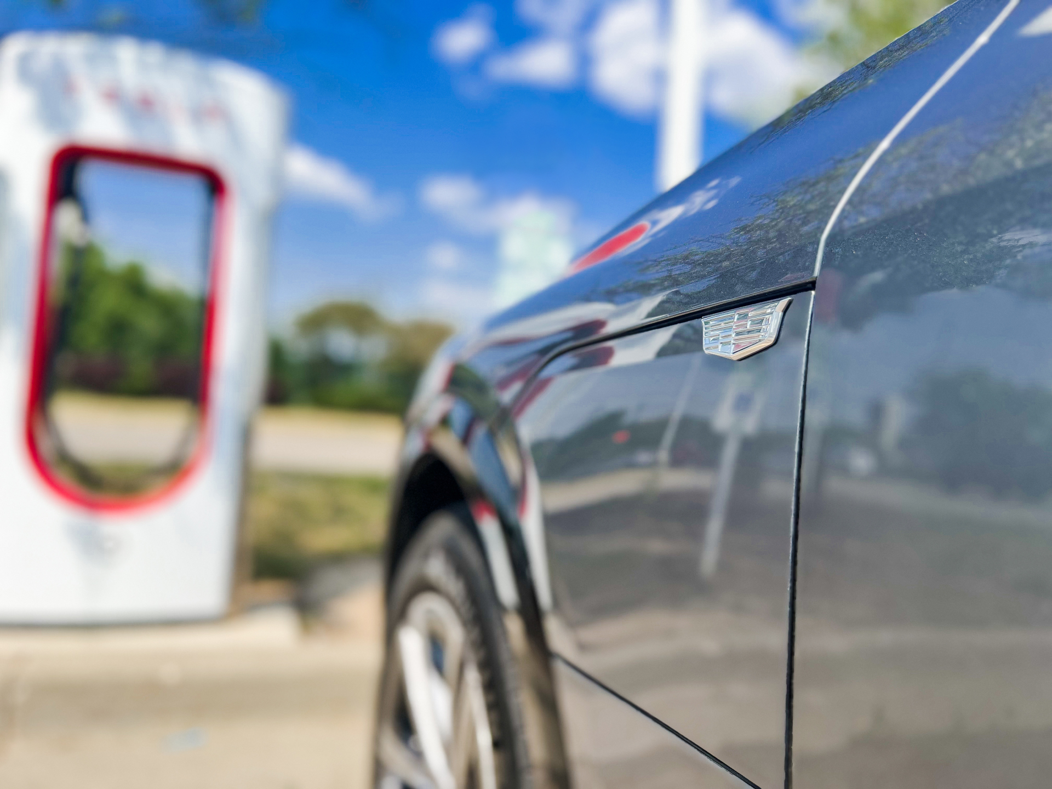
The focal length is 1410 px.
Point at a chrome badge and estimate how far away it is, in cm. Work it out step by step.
Location: (744, 329)
Edge pixels: (703, 346), (791, 301)
Size in the image = sqrt((791 - 703)**2 + (346 - 301)**2) = 99 px
Actual size ~ 5.5 cm
Depth = focal length * actual size / size in the image = 1410 * 5.5 / 99 = 78.3 cm
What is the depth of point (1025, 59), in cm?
74.6
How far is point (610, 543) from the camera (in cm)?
81.9
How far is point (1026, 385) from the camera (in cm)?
73.1
